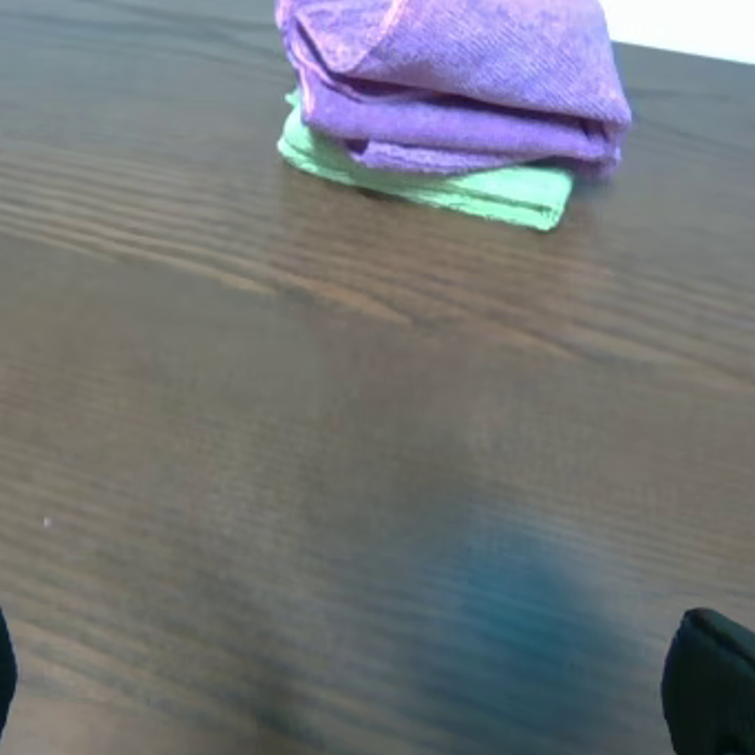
Q: In the wrist image, what vertical offset does the purple cloth at pixel column 455, row 80 have from the end effector's pointing axis, in inches? Answer in JSON. Positive means up.
A: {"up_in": 2.2}
Q: Exercise: find the lateral displacement from the fingertips to the purple cloth at pixel column 455, row 80. (Unit: inches) Answer in JSON. Positive means left.
A: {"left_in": -2.1}
Q: How far does the hand have to reach forward to get level with the purple cloth at pixel column 455, row 80, in inches? Answer in JSON.
A: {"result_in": 10.2}
